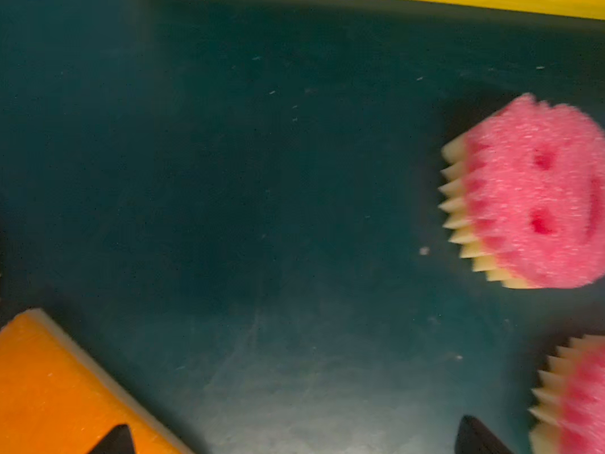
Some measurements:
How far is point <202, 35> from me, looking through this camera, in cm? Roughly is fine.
Approximately 22 centimetres.
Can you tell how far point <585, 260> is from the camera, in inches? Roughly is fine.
It's 9 inches away.
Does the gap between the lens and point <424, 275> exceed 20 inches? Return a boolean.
False
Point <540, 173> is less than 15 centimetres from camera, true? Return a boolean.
False
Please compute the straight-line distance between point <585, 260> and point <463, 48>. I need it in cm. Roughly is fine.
They're about 15 centimetres apart.
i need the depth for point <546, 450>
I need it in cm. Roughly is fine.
I'd estimate 22 centimetres.
